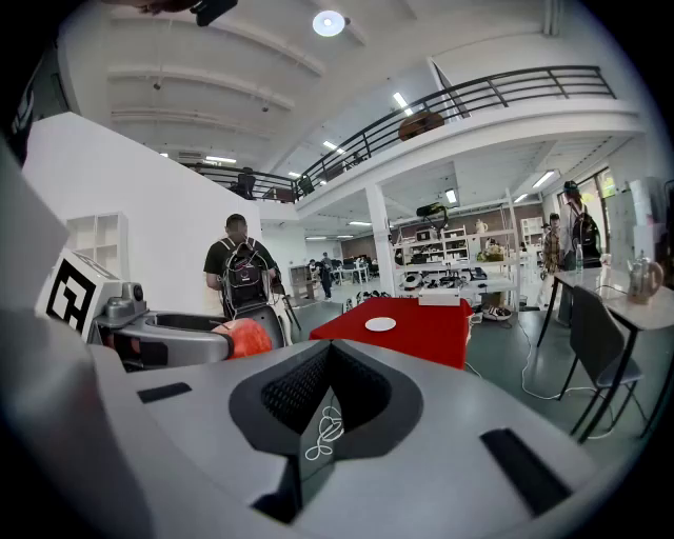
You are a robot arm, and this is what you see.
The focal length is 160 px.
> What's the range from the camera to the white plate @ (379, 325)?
Roughly 0.77 meters from the viewpoint.
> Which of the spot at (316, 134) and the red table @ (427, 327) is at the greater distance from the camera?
The spot at (316, 134) sits farther back.
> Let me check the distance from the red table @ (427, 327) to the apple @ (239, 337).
Roughly 0.77 meters in a straight line.
